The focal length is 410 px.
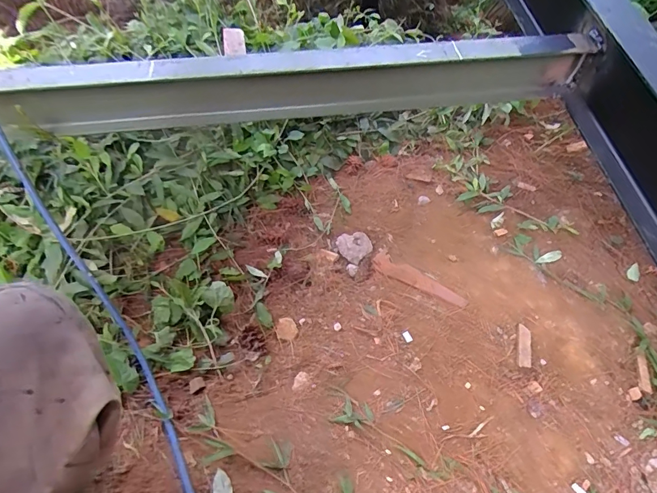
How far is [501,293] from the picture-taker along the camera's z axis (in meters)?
0.728

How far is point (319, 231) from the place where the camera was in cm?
89.3

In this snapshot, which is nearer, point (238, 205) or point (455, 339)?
point (455, 339)

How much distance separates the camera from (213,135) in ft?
3.016

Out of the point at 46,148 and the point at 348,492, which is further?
the point at 46,148

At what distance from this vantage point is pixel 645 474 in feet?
1.867

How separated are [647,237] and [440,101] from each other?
428 millimetres

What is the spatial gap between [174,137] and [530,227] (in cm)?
77.1

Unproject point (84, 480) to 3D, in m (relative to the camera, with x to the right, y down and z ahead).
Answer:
(-0.225, 0.217, 0.398)

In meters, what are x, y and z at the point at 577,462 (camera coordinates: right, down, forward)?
(0.367, 0.317, 0.586)

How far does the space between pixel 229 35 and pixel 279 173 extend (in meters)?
0.463

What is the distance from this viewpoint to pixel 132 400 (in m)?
0.688

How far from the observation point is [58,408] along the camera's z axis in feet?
1.272

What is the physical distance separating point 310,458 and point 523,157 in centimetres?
82.0

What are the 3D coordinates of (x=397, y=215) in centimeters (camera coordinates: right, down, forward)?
(15.6, -7.0, 90.8)

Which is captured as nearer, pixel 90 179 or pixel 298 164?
pixel 90 179

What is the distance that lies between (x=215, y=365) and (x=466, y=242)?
52.8 cm

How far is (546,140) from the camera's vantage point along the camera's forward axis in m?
1.005

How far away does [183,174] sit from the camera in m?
0.894

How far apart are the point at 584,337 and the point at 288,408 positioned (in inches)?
19.97

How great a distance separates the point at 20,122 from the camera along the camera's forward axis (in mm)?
700

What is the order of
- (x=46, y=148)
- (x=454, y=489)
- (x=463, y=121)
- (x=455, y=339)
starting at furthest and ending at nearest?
(x=463, y=121)
(x=46, y=148)
(x=455, y=339)
(x=454, y=489)

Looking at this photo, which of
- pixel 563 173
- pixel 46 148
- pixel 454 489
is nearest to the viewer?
pixel 454 489
